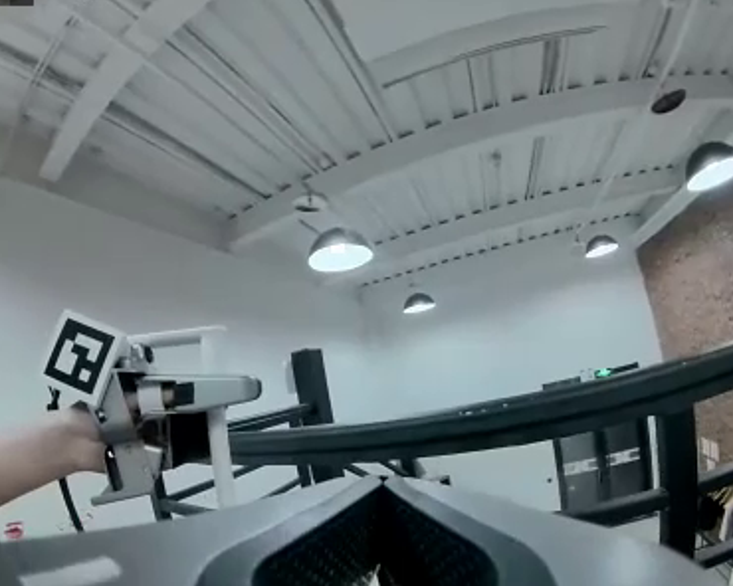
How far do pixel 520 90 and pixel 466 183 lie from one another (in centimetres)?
136.1

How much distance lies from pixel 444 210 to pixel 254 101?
278.5 centimetres

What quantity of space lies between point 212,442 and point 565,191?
4.824m

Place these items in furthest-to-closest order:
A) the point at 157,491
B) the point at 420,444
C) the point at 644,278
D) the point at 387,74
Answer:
the point at 644,278, the point at 387,74, the point at 157,491, the point at 420,444

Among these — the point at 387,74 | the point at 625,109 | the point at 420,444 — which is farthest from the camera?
the point at 625,109

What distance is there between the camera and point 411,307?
474.1 cm

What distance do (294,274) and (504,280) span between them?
3897mm

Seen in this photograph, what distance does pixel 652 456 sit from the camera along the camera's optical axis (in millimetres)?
3785

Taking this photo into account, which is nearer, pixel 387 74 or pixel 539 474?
pixel 387 74

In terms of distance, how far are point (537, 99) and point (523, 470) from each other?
5.848 meters

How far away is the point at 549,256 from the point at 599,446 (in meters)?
3.904

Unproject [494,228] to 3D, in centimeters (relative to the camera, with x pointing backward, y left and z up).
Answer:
(-405.3, -180.4, 95.0)

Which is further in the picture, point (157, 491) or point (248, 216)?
point (248, 216)

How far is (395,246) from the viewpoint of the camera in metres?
4.624

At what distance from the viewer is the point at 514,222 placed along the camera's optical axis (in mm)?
3948

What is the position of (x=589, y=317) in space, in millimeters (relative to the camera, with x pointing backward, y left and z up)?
(-4789, -4190, -375)

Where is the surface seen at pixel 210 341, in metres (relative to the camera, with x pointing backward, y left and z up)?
(-0.283, 0.157, -0.046)

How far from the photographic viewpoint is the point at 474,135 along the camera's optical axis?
2312 millimetres

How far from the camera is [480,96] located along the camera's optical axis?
2179 mm

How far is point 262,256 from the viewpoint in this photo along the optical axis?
12.484 feet

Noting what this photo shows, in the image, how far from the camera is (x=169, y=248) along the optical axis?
8.486 ft

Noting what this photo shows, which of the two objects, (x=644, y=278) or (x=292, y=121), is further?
(x=644, y=278)

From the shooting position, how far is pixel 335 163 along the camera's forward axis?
279.3cm
